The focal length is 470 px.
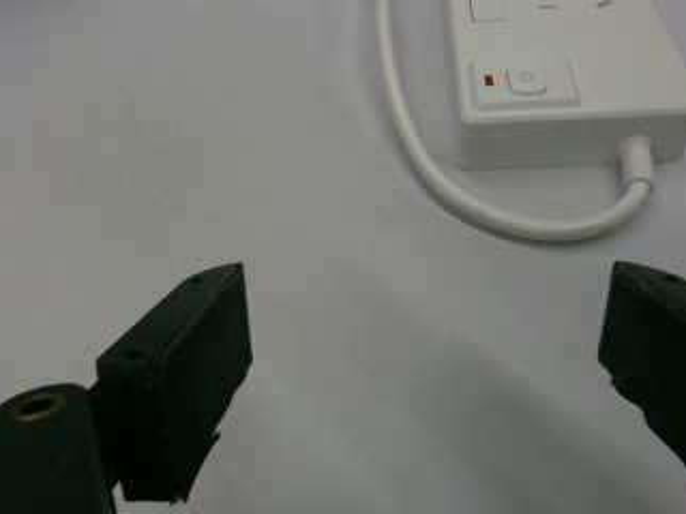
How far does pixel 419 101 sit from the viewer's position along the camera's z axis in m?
0.211

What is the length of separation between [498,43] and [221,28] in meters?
0.162

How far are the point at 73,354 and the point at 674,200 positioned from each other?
0.722ft

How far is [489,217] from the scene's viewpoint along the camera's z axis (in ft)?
0.534

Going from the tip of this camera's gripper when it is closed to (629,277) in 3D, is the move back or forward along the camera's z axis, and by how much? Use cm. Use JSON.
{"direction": "back", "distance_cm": 2.8}

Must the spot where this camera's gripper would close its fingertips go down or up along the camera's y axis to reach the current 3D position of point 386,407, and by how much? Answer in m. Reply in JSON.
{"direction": "down", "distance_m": 0.039}

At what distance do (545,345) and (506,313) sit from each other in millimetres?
15

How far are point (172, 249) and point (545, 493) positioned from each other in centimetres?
15.1

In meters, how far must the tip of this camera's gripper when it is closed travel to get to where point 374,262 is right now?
0.057

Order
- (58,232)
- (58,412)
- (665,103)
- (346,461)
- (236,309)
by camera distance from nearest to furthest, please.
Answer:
(58,412) < (236,309) < (346,461) < (665,103) < (58,232)

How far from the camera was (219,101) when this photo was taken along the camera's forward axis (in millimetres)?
233

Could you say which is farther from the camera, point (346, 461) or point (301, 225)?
point (301, 225)

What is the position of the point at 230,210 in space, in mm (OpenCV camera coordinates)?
(-44, -19, 191)

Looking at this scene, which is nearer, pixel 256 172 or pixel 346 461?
pixel 346 461

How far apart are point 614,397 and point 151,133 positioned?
21.8 centimetres

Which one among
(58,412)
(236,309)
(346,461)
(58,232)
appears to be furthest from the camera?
(58,232)

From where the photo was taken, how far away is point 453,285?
157 mm

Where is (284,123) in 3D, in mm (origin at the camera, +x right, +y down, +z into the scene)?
(-26, -61, 217)

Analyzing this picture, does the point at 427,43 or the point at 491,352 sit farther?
the point at 427,43

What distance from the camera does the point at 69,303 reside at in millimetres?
179

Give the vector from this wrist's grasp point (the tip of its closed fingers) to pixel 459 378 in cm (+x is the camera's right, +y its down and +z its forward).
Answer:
(1.7, 3.0, 2.8)

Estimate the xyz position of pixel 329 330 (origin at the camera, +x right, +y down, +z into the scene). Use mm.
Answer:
(-4, 24, 155)

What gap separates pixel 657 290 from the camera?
0.077m

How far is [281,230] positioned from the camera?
182 millimetres

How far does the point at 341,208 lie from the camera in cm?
18.4

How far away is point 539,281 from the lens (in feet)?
0.500

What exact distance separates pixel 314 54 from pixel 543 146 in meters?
0.133
